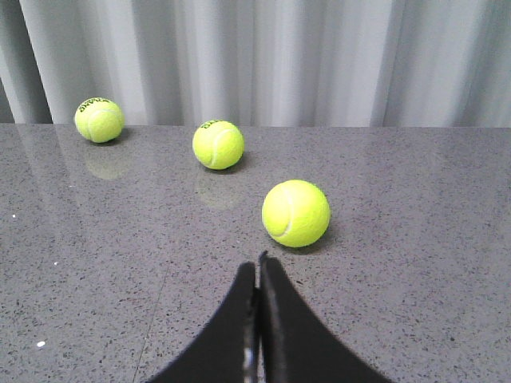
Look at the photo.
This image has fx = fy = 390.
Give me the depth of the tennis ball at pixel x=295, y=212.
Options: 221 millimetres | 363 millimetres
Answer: 363 millimetres
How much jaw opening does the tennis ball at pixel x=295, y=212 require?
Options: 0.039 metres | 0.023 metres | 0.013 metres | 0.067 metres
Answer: 0.067 metres
